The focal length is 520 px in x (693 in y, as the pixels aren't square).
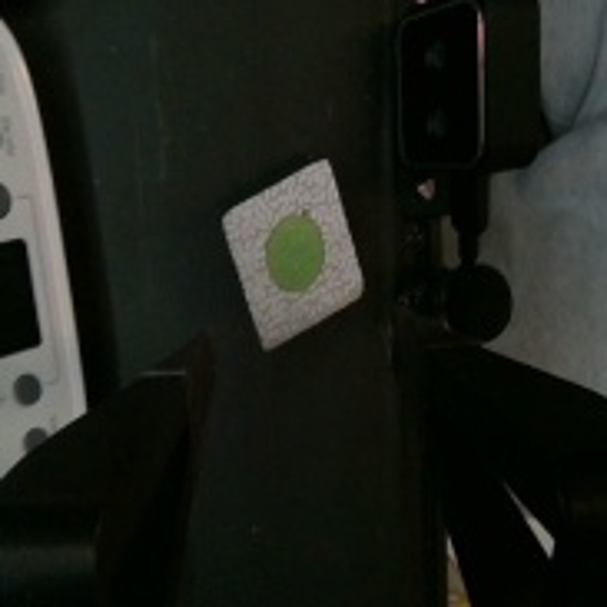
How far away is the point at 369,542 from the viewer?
25.0 cm

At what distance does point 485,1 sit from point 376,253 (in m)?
0.09

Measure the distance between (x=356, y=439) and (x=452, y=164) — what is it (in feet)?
0.34

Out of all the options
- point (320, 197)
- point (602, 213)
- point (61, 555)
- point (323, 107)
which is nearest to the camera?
point (61, 555)

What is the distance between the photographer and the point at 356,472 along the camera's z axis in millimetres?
241

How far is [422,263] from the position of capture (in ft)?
0.75

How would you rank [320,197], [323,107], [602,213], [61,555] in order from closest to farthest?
[61,555] < [320,197] < [323,107] < [602,213]

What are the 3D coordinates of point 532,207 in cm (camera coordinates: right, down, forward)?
(18.1, -5.7, 41.0)

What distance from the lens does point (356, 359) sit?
23.1 centimetres

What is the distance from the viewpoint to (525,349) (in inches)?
16.27

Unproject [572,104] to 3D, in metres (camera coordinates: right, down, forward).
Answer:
(0.207, -0.115, 0.396)

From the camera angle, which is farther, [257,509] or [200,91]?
[257,509]

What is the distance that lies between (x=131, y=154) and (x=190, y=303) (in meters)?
0.05

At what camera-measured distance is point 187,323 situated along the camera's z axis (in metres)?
0.21

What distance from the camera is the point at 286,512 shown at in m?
0.24

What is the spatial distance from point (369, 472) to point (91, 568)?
0.18 metres

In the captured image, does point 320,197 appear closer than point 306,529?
Yes

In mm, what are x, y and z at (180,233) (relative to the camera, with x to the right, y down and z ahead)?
(-49, -21, 205)

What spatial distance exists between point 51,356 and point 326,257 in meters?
0.10

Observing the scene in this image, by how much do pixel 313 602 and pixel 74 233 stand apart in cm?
16.4

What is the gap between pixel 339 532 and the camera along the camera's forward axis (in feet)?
0.81

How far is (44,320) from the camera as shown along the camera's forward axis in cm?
17.4
